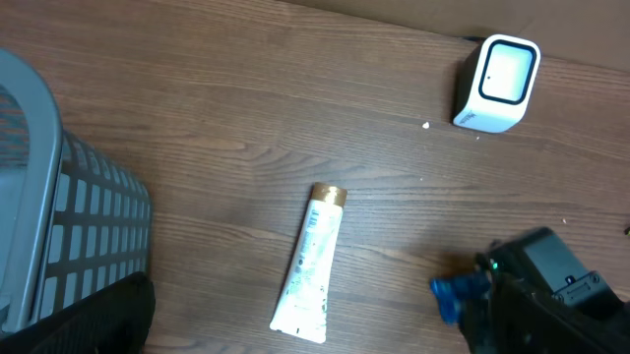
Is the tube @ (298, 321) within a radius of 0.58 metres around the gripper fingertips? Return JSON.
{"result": true}
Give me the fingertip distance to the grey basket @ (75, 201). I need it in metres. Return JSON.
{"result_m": 0.234}
